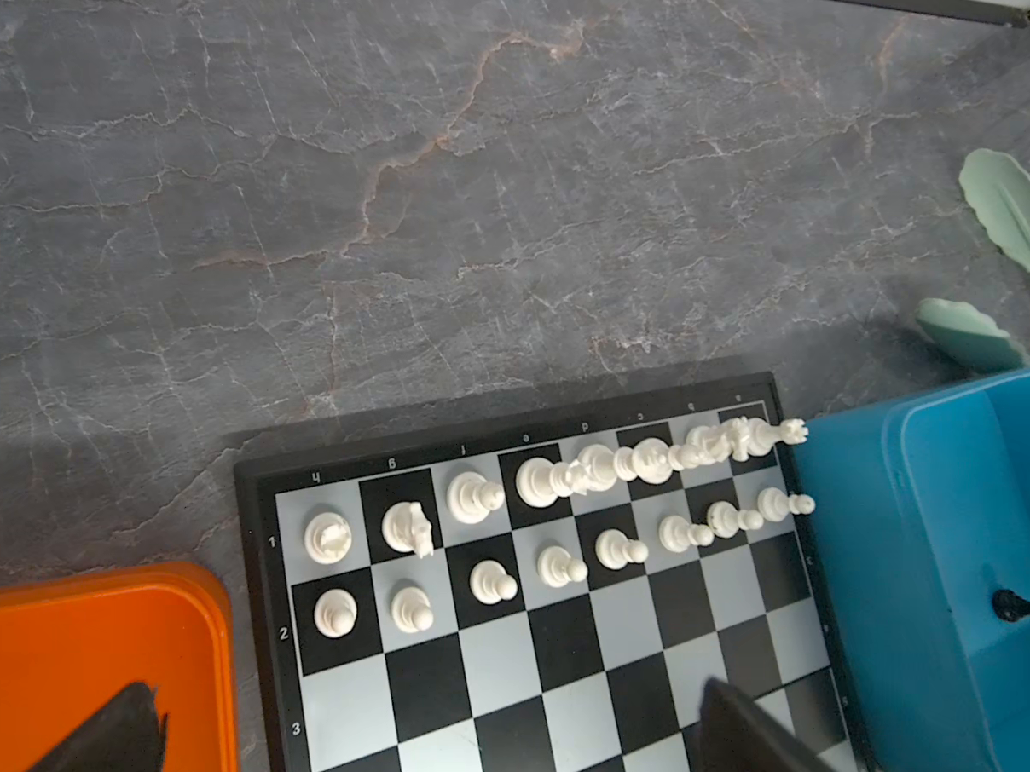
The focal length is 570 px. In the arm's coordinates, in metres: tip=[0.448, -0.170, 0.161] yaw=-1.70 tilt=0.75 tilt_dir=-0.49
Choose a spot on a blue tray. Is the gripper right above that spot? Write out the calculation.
Blue tray: at (947, 482)
Going straight down, the gripper lands at: (320, 609)
Gap right in the image: about 0.385 m
Gap up in the image: about 0.049 m
Image right, in the arm's axes = (cos(yaw), sin(yaw)) = (cos(-1.70), sin(-1.70)) = (-0.129, -0.992)
Image up, in the arm's axes = (-sin(yaw), cos(yaw)) = (0.992, -0.129)
Move = gap right * image right + gap up * image up = 0.385 * (-0.129, -0.992) + 0.049 * (0.992, -0.129) = (-0.001, -0.388) m
New position = tip + move = (0.448, -0.170) + (-0.001, -0.388) = (0.447, -0.558) m
Length of the move = sqrt((-0.001)^2 + (-0.388)^2) = 0.388 m
Lined up (within 0.02 m)? 0.388 >= 0.02, so no
